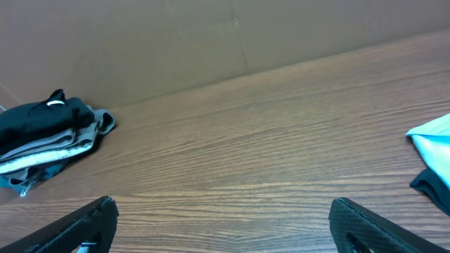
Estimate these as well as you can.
**distance camera the light blue fabric @ <430, 135>**
27.4 centimeters

**Relative to my fingertips, how far to the side is the light blue fabric @ <430, 135>?**
Right: 25.1 centimeters

